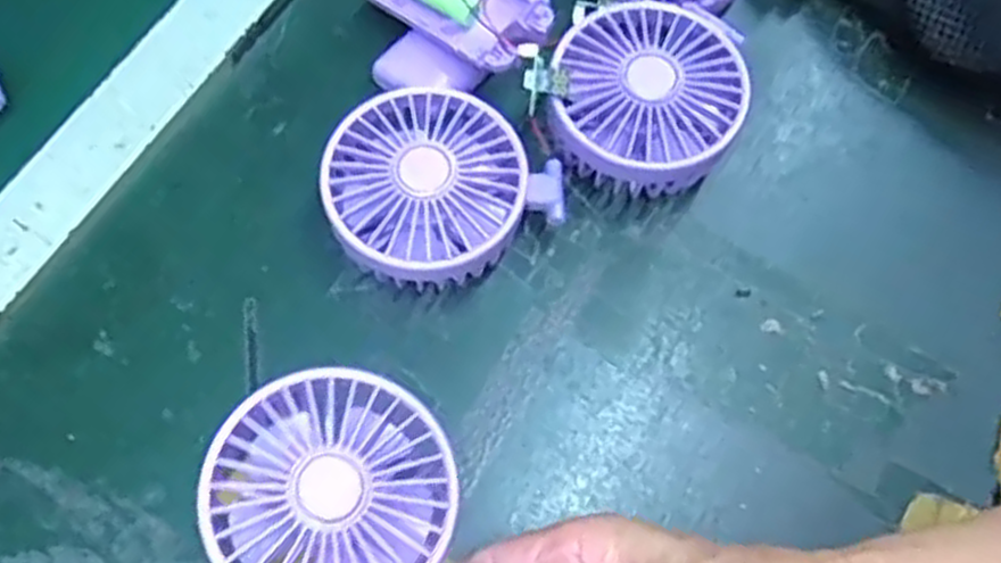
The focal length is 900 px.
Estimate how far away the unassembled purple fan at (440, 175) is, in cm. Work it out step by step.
Endpoints: (317, 183), (563, 183)
True size ≈ 10.8 cm
Size in the image = 563 − 317 = 246 px
Depth = focal length × true size ÷ size in the image = 900 × 10.8 ÷ 246 = 39.5 cm
